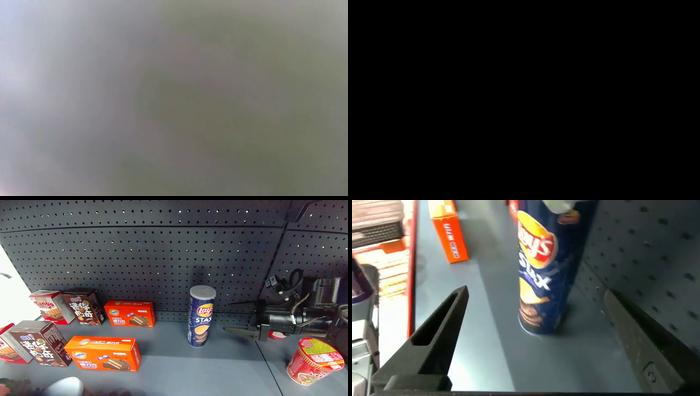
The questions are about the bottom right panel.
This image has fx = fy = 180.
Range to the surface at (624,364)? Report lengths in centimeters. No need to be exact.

24 cm

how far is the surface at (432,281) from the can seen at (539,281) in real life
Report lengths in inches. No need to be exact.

10 in

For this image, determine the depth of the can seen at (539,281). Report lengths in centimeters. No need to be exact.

18 cm

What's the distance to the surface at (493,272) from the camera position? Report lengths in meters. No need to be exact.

0.36 m

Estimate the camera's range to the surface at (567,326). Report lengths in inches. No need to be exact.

11 in

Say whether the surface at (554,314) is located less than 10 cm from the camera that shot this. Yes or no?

no

